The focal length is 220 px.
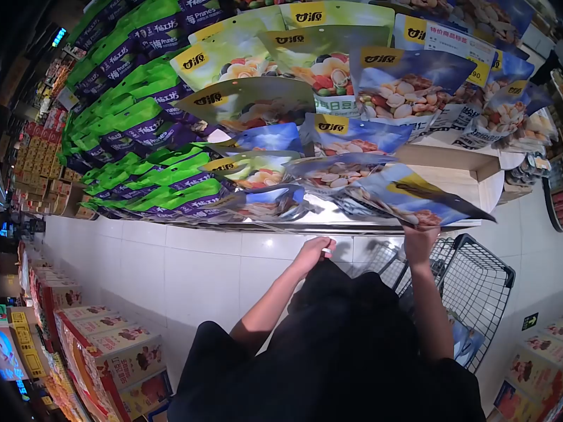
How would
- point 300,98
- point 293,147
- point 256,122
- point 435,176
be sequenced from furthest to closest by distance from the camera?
point 435,176, point 293,147, point 256,122, point 300,98

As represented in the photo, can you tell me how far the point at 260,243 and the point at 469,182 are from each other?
1.277 meters

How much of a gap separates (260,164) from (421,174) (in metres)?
0.454

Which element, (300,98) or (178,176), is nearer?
(300,98)

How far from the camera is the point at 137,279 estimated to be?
1639mm

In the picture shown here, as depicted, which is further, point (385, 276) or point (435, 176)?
point (385, 276)

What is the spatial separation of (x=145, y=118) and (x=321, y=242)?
1.707ft

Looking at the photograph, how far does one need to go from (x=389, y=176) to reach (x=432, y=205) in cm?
10.4

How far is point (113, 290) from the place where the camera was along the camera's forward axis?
170.1 centimetres

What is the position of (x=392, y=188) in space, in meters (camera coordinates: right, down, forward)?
(0.121, -0.025, 0.215)

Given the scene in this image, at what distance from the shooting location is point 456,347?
1.457 ft

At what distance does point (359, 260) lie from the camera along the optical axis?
127.6 centimetres

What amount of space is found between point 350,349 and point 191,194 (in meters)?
0.466

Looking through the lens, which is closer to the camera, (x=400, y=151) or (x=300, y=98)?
(x=300, y=98)

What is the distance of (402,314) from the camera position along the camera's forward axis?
337mm

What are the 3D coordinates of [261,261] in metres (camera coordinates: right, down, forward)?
(-0.141, 0.353, 1.476)

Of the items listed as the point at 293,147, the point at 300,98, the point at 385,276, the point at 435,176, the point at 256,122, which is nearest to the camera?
the point at 300,98

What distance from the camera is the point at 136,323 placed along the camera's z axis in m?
1.523

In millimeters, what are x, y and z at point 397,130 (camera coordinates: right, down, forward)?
(219, -157, 351)

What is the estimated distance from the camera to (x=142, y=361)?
3.689ft

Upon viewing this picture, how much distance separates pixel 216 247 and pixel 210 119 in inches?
51.10

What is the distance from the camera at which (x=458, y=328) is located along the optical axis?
0.474 metres

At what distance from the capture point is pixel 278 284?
1.462ft
